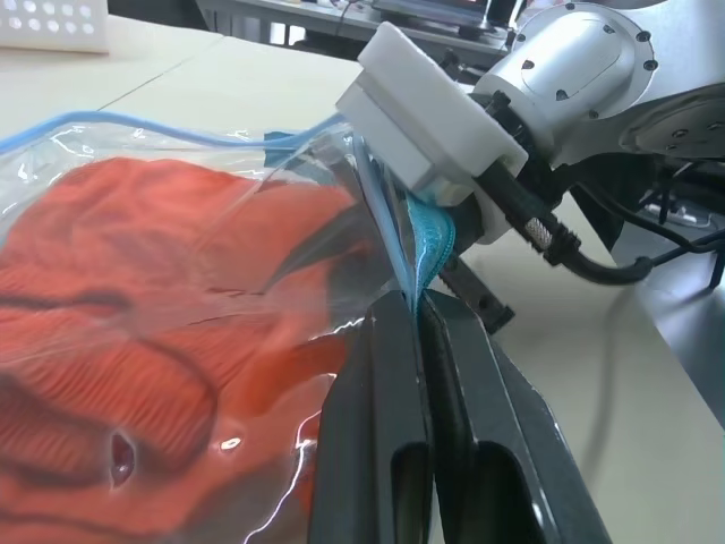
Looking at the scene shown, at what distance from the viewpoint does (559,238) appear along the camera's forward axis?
13.8 cm

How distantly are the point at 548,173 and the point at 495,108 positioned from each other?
38mm

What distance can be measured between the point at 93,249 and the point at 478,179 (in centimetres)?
15.1

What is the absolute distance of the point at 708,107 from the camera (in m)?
0.176

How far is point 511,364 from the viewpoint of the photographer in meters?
0.070

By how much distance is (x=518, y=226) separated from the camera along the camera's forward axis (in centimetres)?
13.8

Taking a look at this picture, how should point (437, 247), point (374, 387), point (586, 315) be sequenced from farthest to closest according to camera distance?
1. point (586, 315)
2. point (437, 247)
3. point (374, 387)

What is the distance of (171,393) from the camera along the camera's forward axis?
128 mm

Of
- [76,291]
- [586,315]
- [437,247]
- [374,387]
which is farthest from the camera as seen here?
[586,315]

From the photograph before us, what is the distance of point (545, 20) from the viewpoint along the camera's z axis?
0.189 metres

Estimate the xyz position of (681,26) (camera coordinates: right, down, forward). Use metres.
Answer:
(0.126, -0.097, 0.172)

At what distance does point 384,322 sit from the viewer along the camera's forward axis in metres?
0.076

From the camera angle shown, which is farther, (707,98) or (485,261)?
(485,261)

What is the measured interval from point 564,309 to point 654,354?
5.0 cm

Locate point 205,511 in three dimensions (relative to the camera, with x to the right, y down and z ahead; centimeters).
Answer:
(-4.1, 6.3, 11.6)

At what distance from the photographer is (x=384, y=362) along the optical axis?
67 millimetres

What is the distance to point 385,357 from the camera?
6.8cm

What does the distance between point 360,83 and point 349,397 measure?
0.093 m

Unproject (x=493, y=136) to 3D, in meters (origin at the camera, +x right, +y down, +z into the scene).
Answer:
(0.034, -0.035, 0.112)

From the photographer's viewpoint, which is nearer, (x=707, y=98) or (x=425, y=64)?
(x=425, y=64)

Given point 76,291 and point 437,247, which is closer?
point 437,247

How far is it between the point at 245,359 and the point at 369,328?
7.2 cm
